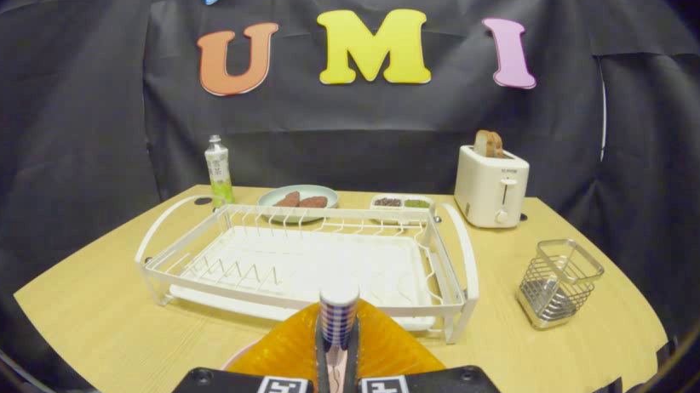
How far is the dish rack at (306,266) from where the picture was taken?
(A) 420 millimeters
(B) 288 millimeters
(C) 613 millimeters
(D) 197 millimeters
A
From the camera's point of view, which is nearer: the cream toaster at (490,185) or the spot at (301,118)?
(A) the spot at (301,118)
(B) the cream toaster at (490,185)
B
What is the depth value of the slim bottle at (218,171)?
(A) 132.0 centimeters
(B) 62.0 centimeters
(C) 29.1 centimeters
B
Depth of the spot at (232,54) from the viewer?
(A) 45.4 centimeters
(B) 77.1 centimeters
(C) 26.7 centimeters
B
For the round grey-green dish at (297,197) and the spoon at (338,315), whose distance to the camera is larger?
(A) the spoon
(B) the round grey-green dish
B
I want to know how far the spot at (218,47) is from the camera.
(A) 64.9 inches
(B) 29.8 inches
B
